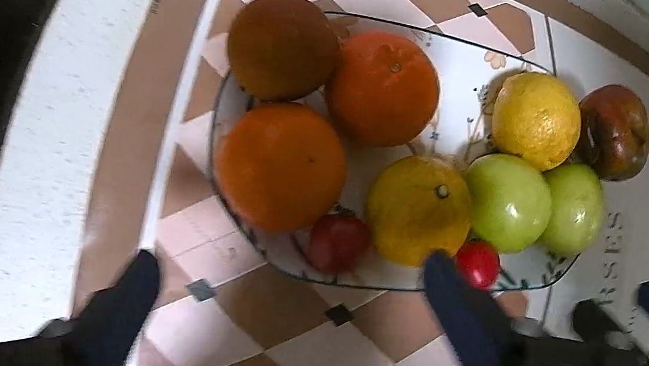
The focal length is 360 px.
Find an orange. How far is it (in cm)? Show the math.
Pixel: (282, 161)
Opposite edges: (236, 213), (327, 121)
Size in the image = √((327 - 236)² + (213 - 121)²) = 129 px
Real size ≈ 5.9 cm
Depth = focal length × real size / size in the image = 360 × 5.9 / 129 = 16.5 cm
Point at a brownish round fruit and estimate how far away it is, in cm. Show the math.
Pixel: (282, 43)
Opposite edges: (232, 71), (328, 23)
Size in the image = √((328 - 232)² + (71 - 23)²) = 107 px
Real size ≈ 5.0 cm
Depth = focal length × real size / size in the image = 360 × 5.0 / 107 = 16.8 cm
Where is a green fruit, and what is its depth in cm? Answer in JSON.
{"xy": [509, 190], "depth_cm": 16.4}
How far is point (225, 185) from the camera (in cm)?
16.2
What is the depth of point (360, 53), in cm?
17.4
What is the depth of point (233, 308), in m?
0.194
